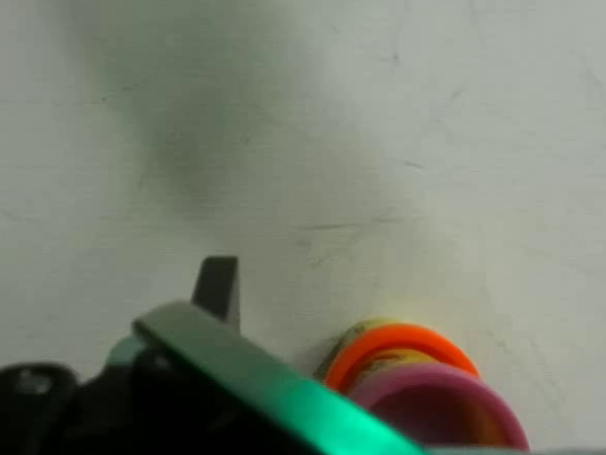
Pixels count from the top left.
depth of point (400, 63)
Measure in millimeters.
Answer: Its depth is about 283 mm.
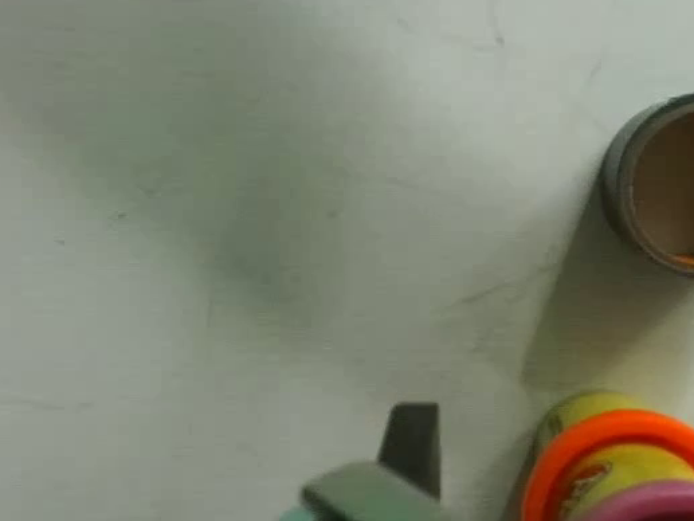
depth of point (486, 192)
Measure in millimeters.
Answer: Its depth is about 267 mm.
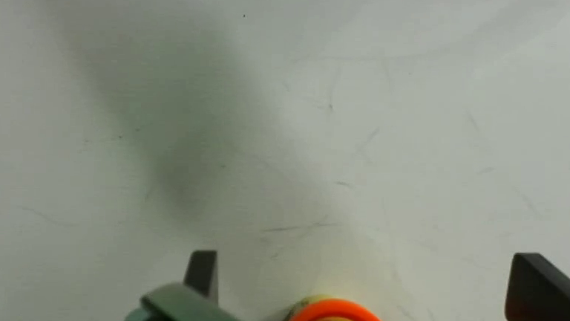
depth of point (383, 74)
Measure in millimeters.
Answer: Its depth is about 292 mm.
